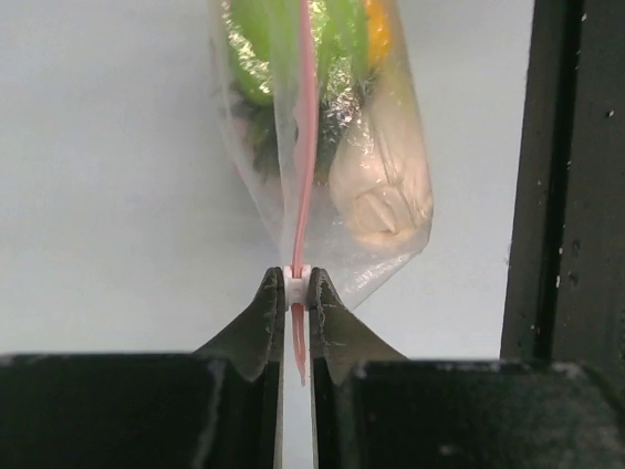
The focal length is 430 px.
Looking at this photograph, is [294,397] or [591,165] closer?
[294,397]

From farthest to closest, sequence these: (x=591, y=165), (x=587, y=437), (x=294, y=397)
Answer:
(x=591, y=165), (x=294, y=397), (x=587, y=437)

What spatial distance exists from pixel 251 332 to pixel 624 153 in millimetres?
417

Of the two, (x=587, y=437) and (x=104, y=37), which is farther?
(x=104, y=37)

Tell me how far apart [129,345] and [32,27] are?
1.102 ft

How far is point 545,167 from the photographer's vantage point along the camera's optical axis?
1.281ft

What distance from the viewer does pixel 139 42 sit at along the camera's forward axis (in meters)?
0.418

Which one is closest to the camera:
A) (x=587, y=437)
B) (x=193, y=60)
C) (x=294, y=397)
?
(x=587, y=437)

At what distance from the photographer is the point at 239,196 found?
404mm

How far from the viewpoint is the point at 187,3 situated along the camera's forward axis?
41.7 centimetres

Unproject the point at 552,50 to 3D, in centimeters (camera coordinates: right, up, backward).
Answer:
(22.1, 17.0, -39.6)

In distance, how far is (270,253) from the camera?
401mm

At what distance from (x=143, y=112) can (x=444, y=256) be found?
0.316 m

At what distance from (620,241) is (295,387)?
39.2 cm

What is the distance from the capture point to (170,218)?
0.408m

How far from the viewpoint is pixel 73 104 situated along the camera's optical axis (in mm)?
420

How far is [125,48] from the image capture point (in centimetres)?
41.9

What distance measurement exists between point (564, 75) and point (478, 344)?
0.257m

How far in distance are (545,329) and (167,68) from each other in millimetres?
426

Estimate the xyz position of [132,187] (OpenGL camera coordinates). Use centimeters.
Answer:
(-17.4, 4.5, -41.2)

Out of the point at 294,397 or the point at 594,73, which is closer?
the point at 294,397

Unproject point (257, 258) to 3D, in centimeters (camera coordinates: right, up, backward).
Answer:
(-5.2, -2.2, -40.1)

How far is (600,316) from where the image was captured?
37.6 cm
